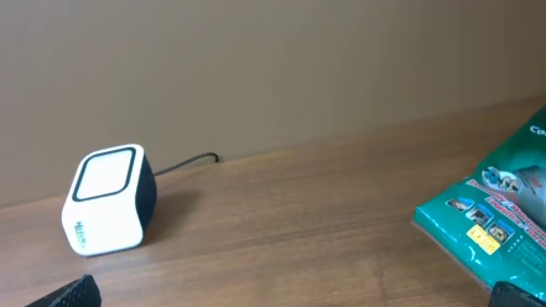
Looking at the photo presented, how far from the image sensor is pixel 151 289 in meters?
0.41

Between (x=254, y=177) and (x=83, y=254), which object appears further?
(x=254, y=177)

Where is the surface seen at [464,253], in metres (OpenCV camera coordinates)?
(0.140, 0.073, 0.286)

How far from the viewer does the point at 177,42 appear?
0.57 meters

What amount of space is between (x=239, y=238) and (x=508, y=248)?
0.27 m

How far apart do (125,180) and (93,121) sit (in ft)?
0.59

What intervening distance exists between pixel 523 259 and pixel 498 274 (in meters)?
0.02

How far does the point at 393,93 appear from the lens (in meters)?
0.60

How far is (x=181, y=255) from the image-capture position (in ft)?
1.46

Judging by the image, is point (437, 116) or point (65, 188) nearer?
point (437, 116)

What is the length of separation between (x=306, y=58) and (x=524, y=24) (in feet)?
1.04

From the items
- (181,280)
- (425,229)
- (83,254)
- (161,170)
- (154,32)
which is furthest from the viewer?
(161,170)

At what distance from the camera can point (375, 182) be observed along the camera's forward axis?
48.6cm

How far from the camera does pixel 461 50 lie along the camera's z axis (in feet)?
1.87

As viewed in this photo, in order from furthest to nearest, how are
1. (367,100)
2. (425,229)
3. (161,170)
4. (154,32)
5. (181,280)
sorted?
(161,170) → (367,100) → (154,32) → (181,280) → (425,229)

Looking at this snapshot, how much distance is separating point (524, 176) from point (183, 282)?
1.094 ft

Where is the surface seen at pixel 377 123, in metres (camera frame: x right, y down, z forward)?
(0.163, -0.047, 0.621)

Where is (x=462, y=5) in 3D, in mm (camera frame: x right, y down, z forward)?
(264, -206, 543)

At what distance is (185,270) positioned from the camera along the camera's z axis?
1.380 ft

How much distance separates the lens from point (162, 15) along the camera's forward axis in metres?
0.55

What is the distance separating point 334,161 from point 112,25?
359 mm

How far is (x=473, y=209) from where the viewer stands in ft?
0.99

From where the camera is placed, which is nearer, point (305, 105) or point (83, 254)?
point (83, 254)
